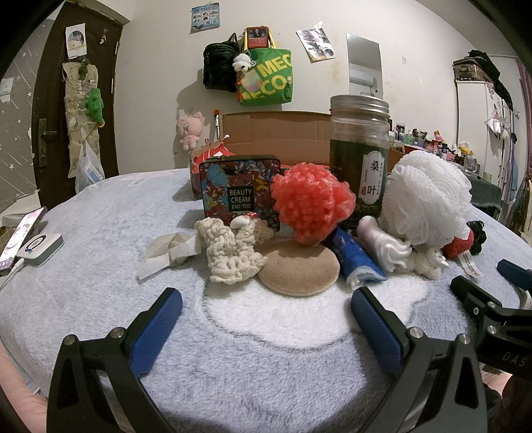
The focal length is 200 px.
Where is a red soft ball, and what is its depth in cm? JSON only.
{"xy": [313, 202], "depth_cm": 11.5}
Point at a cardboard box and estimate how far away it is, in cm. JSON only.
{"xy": [298, 137], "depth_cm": 46.2}
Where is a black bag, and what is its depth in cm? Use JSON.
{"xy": [218, 71], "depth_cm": 87.9}
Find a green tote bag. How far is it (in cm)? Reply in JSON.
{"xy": [266, 85], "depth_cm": 92.8}
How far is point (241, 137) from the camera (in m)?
0.458
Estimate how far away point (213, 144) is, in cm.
36.6
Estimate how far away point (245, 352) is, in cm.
8.0
